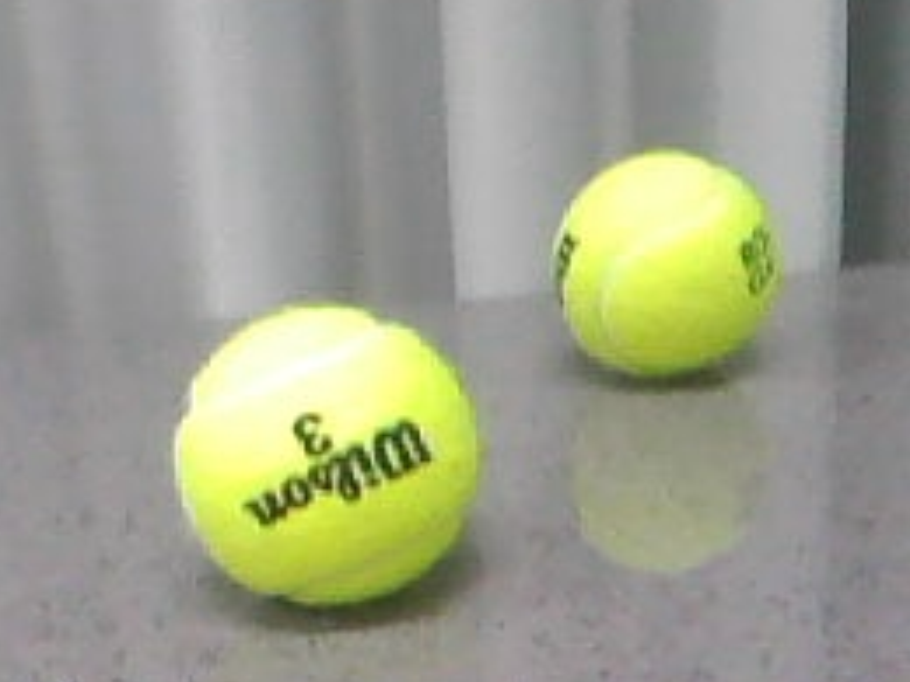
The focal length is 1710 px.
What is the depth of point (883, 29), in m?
0.641
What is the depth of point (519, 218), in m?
0.642
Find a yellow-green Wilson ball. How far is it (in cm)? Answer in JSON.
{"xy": [323, 456], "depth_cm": 36.1}
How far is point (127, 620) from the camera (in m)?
0.402
